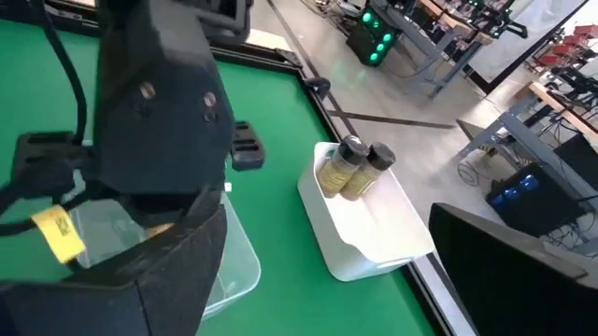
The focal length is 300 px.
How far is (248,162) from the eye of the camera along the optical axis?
0.893ft

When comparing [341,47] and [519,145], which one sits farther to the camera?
[341,47]

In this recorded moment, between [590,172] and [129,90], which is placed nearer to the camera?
[129,90]

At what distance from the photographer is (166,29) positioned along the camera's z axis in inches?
5.20

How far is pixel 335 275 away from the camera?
414 millimetres

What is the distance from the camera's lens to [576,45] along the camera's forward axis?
3710 millimetres

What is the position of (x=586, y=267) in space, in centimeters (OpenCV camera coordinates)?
(6.0, 2.1, 6.2)

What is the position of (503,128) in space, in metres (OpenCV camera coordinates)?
(1.990, -0.374, 2.908)

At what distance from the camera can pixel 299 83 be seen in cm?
73.2

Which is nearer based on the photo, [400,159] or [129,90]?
[129,90]

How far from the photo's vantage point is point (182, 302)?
7.2 cm

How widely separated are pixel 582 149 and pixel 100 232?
304.9 cm

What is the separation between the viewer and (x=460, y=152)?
9.958 ft

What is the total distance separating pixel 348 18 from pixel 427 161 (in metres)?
2.631

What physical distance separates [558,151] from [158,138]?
3.070 metres

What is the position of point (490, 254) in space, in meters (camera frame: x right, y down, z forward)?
(0.050, 0.023, 0.078)

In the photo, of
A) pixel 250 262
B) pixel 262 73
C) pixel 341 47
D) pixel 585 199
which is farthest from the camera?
pixel 341 47

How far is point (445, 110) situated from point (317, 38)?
1767mm

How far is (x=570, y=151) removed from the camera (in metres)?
2.307

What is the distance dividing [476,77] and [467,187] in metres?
2.856

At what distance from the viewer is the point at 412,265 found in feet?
1.573

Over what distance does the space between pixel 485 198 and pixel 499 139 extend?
710 mm

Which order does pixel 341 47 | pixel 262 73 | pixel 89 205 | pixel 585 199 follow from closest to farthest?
pixel 89 205 → pixel 262 73 → pixel 585 199 → pixel 341 47
